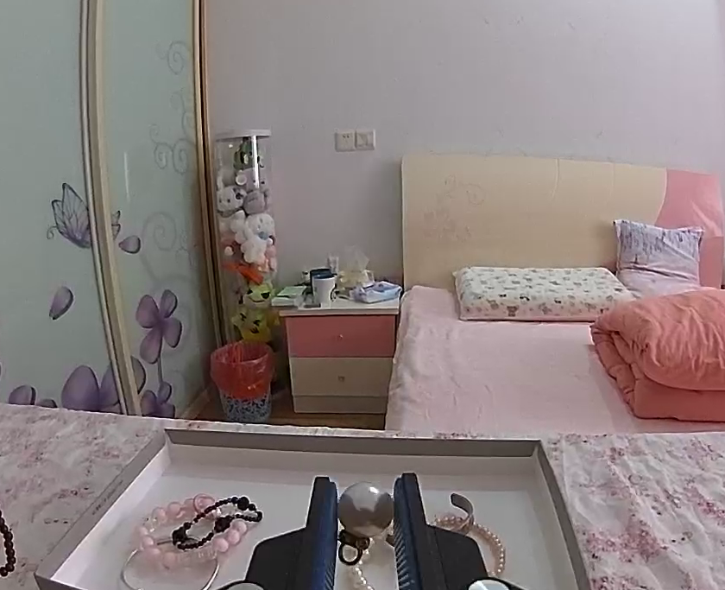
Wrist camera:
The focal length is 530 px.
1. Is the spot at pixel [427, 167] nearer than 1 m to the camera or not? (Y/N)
N
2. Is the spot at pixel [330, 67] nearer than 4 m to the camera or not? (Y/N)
Y
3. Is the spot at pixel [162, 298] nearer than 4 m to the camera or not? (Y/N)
Y
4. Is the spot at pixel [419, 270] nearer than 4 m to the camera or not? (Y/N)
Y
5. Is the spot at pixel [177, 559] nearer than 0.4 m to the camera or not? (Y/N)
Y
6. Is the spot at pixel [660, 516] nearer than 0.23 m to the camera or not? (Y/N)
N
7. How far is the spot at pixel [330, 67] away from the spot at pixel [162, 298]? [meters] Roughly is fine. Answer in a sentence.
It comes to 1.2 m.
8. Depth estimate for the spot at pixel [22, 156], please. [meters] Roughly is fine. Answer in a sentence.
I'd estimate 1.2 m.
